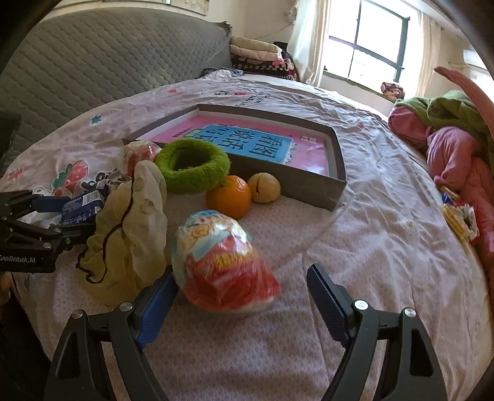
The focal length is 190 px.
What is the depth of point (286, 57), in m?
1.526
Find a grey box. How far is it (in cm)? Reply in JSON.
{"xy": [308, 184], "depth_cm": 18.1}
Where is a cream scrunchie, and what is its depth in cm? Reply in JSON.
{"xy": [129, 228], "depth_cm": 8.9}
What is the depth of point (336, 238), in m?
0.159
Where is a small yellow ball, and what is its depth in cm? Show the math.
Location: (264, 187)
Opposite edges: (260, 172), (269, 203)
Apparent span = √((269 − 260)² + (203 − 172)²) = 32 px
Physical span ≈ 3.0 cm
Depth = focal length × physical span / apparent span = 190 × 3.0 / 32 = 17.8 cm
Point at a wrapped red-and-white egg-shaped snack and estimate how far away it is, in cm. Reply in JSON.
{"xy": [222, 262], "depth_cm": 8.6}
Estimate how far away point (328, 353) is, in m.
0.090
